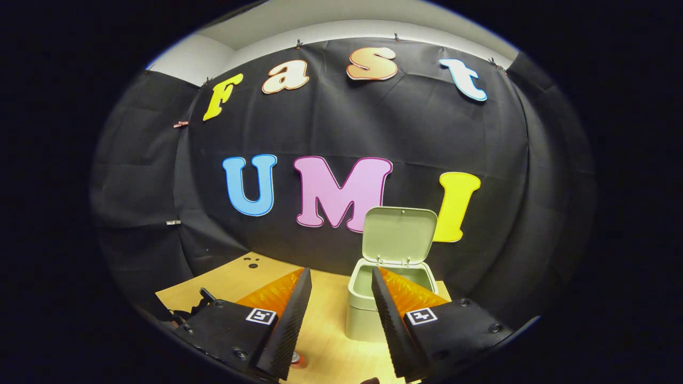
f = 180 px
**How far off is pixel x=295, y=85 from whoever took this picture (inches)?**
That's 20.7in.

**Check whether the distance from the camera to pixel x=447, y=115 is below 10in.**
Nope.

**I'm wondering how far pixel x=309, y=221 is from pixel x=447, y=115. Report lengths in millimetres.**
My estimate is 676mm.

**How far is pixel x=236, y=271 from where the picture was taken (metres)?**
Roughly 0.666m from the viewpoint.

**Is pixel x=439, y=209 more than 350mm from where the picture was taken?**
Yep.

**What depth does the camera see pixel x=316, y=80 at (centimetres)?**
Close to 50.6cm.

